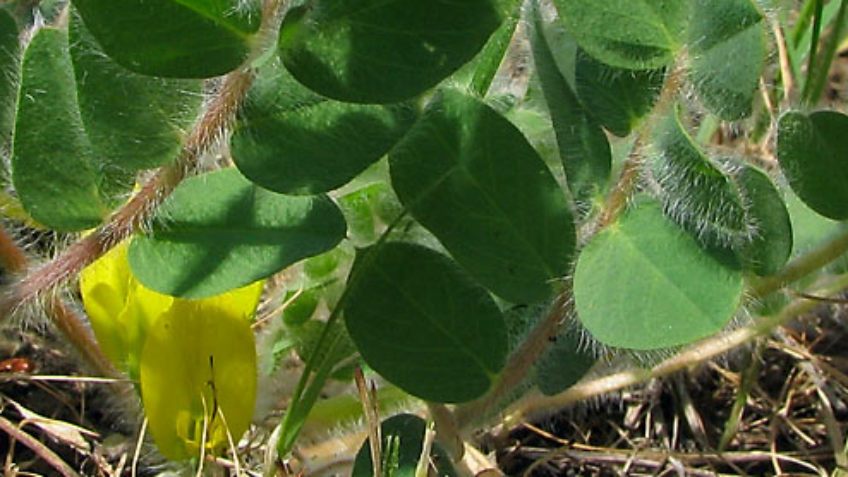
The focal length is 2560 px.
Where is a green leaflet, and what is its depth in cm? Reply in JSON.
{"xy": [400, 12], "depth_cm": 18.8}
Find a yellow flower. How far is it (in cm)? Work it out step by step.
Position in the image: (179, 356)
Edge pixels: (98, 258), (242, 434)
Size in pixels = sqrt((242 - 98)^2 + (434 - 258)^2) = 227 px
Physical size: about 2.0 cm
Depth = focal length * physical size / size in pixels = 2560 * 2.0 / 227 = 22.6 cm
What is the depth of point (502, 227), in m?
0.202
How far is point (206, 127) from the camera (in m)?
0.201
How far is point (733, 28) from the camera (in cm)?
19.5
